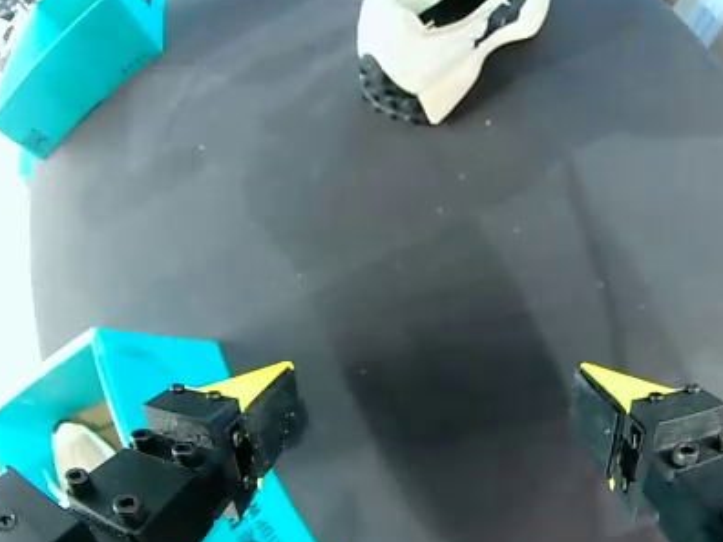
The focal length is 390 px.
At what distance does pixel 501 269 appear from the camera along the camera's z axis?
28.9 centimetres

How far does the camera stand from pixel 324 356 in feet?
1.010

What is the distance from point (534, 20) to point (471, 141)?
158 millimetres

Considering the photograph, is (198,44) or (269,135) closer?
(269,135)

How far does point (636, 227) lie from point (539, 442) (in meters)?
0.198

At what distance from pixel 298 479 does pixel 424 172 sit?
0.285 metres

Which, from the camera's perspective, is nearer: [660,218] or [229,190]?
[660,218]

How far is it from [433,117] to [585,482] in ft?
1.109

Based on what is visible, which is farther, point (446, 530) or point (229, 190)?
point (229, 190)

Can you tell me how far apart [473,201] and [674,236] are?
0.188 metres

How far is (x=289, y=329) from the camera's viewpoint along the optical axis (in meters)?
0.318

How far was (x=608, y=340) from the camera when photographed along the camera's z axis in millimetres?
258

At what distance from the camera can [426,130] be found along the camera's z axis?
0.324 metres

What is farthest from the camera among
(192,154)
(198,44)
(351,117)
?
(198,44)

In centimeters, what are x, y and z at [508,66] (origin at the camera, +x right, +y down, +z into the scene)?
(13.8, -20.0, 31.9)

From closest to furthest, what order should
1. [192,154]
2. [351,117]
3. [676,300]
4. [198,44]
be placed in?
[676,300] → [351,117] → [192,154] → [198,44]

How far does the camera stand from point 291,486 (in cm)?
29.4

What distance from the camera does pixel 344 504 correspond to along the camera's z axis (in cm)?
28.2

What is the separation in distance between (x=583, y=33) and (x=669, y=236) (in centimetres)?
24.0

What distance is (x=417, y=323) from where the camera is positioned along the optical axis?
29.6 cm

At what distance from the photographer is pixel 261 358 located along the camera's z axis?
1.048 feet

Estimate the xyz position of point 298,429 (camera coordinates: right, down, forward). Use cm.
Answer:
(-5.6, 13.2, 30.1)

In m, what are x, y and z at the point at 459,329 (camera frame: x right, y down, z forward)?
(0.073, 0.046, 0.288)
